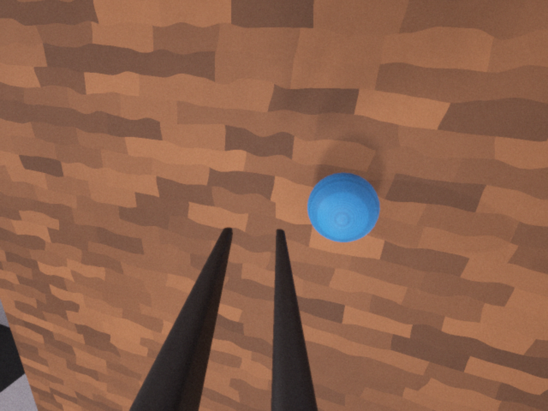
The range from the camera to the ball located at (343, 207) is 13.0 cm.
Between point (202, 213) and point (229, 363), the more distant from the lens is point (229, 363).
As far as I can tell, point (128, 202) is 22.2 cm from the camera.
Seen from the camera, of point (345, 44) and point (30, 189) the further one is point (30, 189).
Point (515, 5) appears at a camera distance of 12.0 cm.
